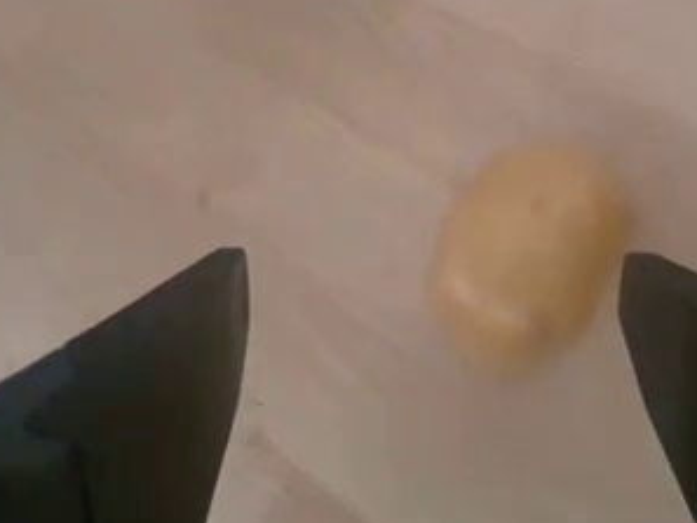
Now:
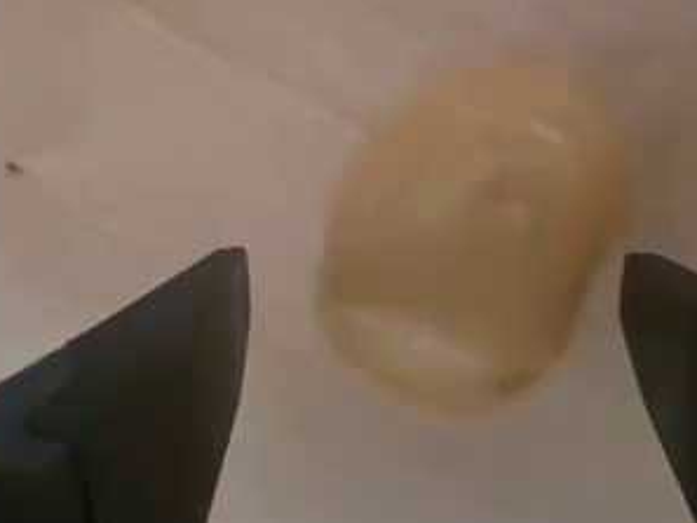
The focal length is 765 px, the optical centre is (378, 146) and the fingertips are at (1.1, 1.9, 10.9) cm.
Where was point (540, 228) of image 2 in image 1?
[564, 249]
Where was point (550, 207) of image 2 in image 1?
[570, 237]
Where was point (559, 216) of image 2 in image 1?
[576, 244]
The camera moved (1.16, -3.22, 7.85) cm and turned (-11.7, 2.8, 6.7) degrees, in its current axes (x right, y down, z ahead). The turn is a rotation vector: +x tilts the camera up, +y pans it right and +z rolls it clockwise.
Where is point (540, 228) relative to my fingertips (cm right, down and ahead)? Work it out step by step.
Same point in image 1: (564, 249)
Lens distortion: small
With the camera's turn undone = (564, 249) rotated by (11.7, -2.8, -6.7) degrees = (526, 72)
Parallax in y = 72 - 228 = -156 px
Pixels from centre = 72 - 146 = -74 px
Depth = (focal length × move down - pixels from centre × move ahead) / parallax = (765 × (-3.22) - (-74) × 7.85) / (-156) = (-2463.3 - (-580.9)) / (-156) = -1882.4 / (-156) = 12.1 cm
Right of the camera = (x - centre x) × depth / focal length = (540 - 378) × 12.1 / 765 = 2.6 cm
Down from the camera = (y - centre y) × depth / focal length = (228 - 146) × 12.1 / 765 = 1.3 cm
Offset = (right, down, depth) - fingertips = (2.6, 1.3, 12.1) - (1.1, 1.9, 10.9) = (1.5, -0.6, 1.2) cm
Would closing now pinch that exact spot? maybe
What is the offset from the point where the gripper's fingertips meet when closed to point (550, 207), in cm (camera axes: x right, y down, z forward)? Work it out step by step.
Same point in image 1: (570, 237)
Lens distortion: small
With the camera's turn undone = (570, 237) rotated by (11.7, -2.8, -6.7) degrees = (531, 60)
Parallax in y = 60 - 207 = -147 px
Pixels from centre = 60 - 146 = -86 px
Depth = (focal length × move down - pixels from centre × move ahead) / parallax = (765 × (-3.22) - (-86) × 7.85) / (-147) = (-2463.3 - (-675.1)) / (-147) = -1788.2 / (-147) = 12.2 cm
Right of the camera = (x - centre x) × depth / focal length = (550 - 378) × 12.2 / 765 = 2.7 cm
Down from the camera = (y - centre y) × depth / focal length = (207 - 146) × 12.2 / 765 = 1.0 cm
Offset = (right, down, depth) - fingertips = (2.7, 1.0, 12.2) - (1.1, 1.9, 10.9) = (1.6, -0.9, 1.3) cm
Would closing now pinch that exact spot? maybe
